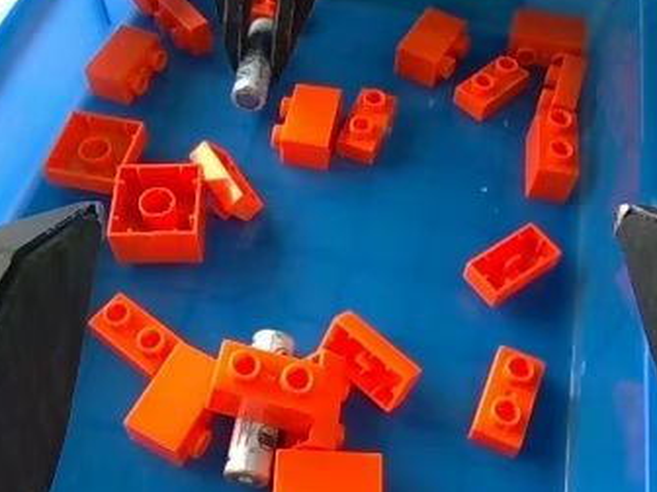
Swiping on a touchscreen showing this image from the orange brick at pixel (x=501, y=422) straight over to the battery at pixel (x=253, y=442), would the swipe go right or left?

Left

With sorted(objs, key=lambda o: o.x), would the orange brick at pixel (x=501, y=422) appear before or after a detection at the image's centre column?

After

